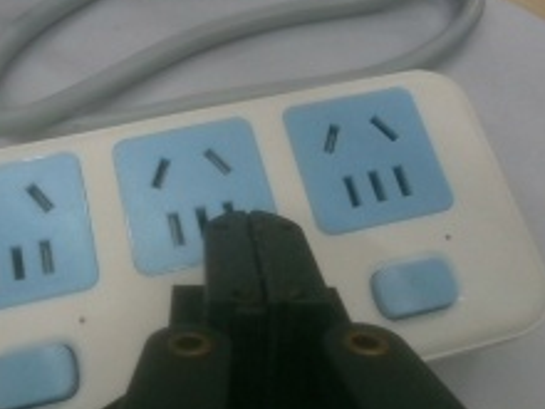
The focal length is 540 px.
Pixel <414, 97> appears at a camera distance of 5.6 in.
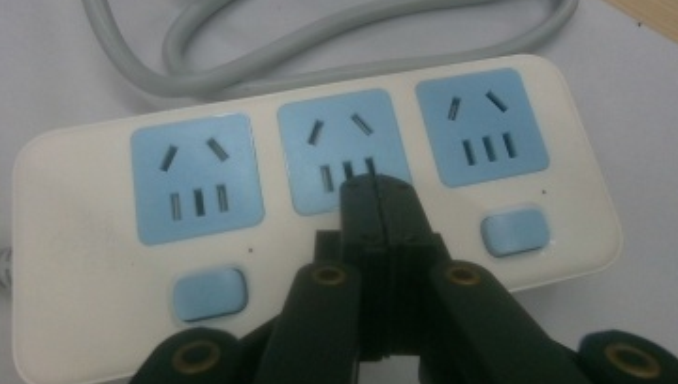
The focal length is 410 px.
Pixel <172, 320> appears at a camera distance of 4.1 in.
